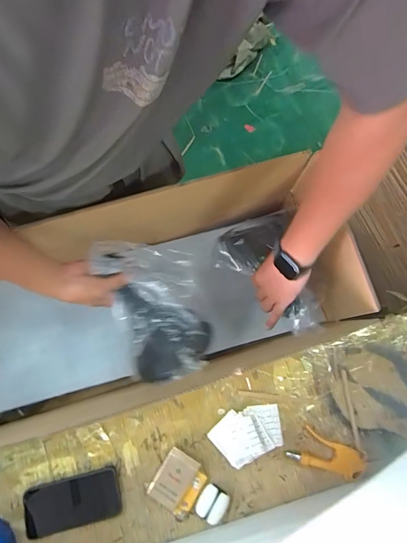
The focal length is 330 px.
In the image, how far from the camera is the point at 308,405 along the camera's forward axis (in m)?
0.623

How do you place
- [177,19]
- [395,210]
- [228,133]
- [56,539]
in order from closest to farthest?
[177,19]
[56,539]
[395,210]
[228,133]

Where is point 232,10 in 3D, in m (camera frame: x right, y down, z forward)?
(0.024, -0.212, 0.266)

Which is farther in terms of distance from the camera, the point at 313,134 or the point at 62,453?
the point at 313,134

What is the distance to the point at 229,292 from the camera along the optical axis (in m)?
0.720

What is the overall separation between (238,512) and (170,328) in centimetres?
34.8

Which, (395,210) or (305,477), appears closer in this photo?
(305,477)

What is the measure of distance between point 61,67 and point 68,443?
608 millimetres

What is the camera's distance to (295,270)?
19.77 inches

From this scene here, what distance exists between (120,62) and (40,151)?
0.142 metres

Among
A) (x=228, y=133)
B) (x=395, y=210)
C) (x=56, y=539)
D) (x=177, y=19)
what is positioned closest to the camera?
(x=177, y=19)

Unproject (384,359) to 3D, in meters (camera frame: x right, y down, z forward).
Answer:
(0.352, 0.171, 0.641)

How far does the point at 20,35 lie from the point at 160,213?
19.05 inches

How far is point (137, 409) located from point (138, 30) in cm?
58.0

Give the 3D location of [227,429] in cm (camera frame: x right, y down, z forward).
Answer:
(4.5, 29.2, 60.7)

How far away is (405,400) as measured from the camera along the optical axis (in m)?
0.629

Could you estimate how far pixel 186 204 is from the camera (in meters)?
0.694

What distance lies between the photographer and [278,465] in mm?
603

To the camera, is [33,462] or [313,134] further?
[313,134]

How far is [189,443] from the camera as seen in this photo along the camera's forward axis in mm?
613

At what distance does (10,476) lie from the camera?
59.4 centimetres

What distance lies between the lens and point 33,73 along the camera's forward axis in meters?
0.244

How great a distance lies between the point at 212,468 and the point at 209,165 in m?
1.371
